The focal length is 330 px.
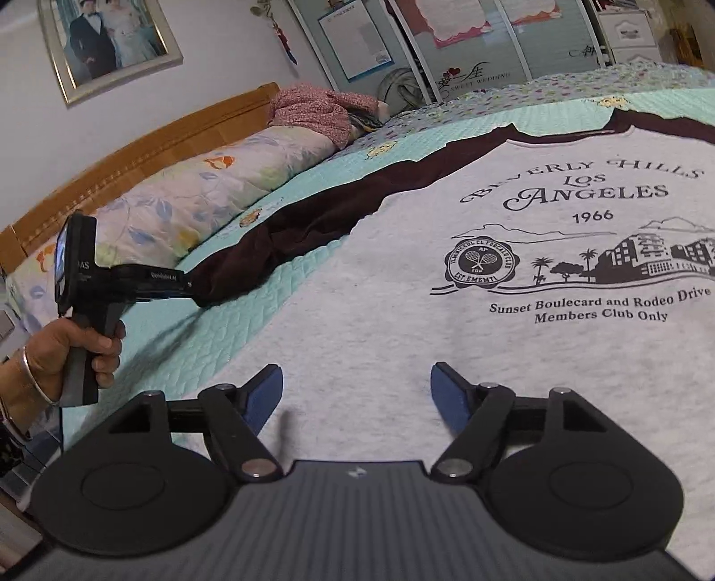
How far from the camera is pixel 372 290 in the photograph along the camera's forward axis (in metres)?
0.22

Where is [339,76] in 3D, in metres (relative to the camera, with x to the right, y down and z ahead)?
(-0.176, -1.726, 2.248)

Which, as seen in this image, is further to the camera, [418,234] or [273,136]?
[273,136]

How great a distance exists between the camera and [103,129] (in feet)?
3.47

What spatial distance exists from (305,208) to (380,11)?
92.02 inches

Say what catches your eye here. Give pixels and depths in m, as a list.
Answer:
- grey sweatshirt (402, 313): 0.186 m

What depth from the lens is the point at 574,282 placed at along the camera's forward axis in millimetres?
141

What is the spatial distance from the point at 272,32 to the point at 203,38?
0.62 m

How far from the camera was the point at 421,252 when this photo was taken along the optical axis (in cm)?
22.7

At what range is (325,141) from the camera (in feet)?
3.86

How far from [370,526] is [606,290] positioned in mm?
145

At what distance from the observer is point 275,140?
1.05 meters

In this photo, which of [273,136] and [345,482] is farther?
[273,136]

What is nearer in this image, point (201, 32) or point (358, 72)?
point (201, 32)

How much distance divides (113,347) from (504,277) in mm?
335

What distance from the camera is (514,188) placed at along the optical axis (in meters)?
0.25

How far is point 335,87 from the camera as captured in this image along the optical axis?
232.5 centimetres

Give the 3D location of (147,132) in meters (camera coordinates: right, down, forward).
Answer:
(-1.042, -0.787, 1.242)
